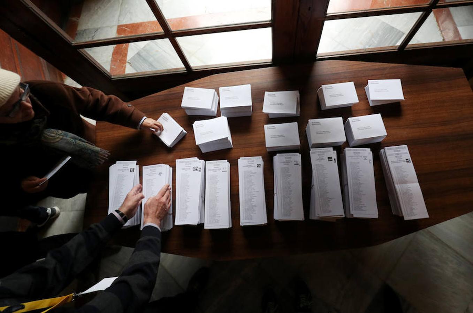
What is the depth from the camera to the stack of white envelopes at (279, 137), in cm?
128.6
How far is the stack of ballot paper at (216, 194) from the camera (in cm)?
123.2
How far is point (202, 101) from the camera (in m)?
1.422
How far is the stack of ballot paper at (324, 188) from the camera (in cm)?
117.4
